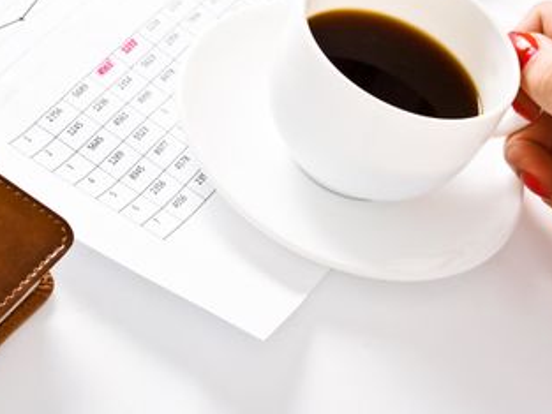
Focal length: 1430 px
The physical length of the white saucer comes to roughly 142 mm.
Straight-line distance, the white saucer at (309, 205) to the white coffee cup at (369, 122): 61 mm.
